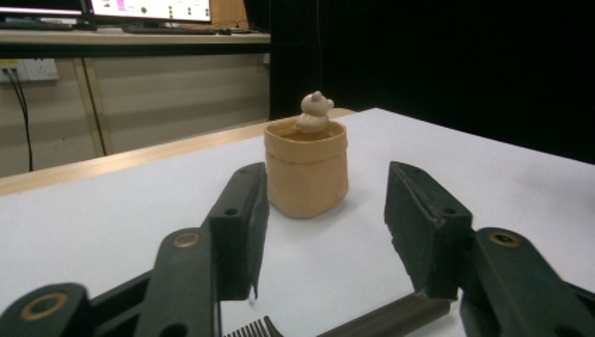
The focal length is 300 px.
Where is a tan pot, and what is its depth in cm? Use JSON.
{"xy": [306, 174], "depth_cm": 25.7}
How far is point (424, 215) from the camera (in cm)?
7.6
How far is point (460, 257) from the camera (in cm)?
7.2
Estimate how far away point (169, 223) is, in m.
0.262
